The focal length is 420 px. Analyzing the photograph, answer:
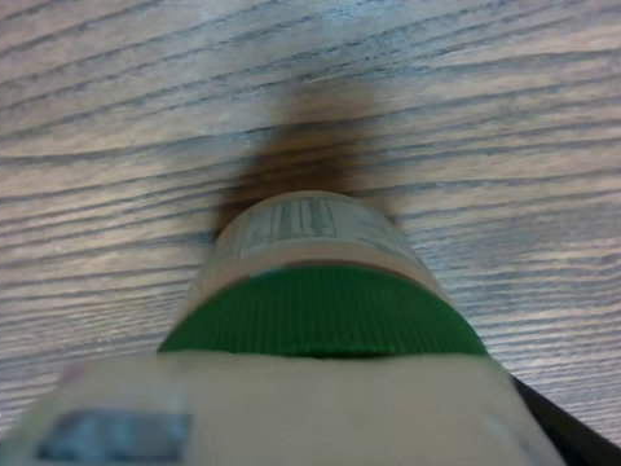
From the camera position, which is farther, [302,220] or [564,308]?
[564,308]

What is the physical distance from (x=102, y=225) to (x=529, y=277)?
145 mm

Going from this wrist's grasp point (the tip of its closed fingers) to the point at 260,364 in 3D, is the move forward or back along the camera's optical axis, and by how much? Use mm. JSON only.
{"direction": "back", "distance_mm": 35}

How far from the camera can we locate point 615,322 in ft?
0.490

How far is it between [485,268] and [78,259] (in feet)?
0.455

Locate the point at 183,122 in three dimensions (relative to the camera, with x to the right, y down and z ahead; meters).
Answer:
(-0.039, -0.034, 0.128)

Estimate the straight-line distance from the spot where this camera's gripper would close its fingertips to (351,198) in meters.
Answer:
0.060

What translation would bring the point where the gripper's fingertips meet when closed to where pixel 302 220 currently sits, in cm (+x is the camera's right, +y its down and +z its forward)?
(-0.2, -3.7, 1.1)

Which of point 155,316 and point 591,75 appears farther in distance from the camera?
point 155,316

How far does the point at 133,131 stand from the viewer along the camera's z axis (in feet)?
0.422

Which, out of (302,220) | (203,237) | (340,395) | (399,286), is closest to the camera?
(340,395)

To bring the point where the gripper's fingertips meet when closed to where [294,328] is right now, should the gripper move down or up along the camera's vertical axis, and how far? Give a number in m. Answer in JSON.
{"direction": "up", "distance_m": 0.019}

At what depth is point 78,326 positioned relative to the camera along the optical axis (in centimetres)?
15.1

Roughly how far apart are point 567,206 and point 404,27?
0.254 feet

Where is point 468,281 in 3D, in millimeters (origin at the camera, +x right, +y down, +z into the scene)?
(55, 17, 144)

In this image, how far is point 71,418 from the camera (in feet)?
0.214

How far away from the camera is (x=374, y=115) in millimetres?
127

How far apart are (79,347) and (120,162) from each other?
72 mm

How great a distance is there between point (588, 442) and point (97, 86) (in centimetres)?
14.3

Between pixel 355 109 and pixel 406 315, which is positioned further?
pixel 355 109

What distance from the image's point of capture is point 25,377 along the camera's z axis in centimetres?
15.8

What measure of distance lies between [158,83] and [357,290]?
3.55 inches

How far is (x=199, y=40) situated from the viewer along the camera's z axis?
0.120 meters

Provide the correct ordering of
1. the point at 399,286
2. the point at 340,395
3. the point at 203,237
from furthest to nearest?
1. the point at 203,237
2. the point at 399,286
3. the point at 340,395

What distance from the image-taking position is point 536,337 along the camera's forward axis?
0.497ft

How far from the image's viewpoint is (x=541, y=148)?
129 millimetres

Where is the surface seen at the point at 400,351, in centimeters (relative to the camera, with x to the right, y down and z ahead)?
(1.4, 1.8, 6.4)
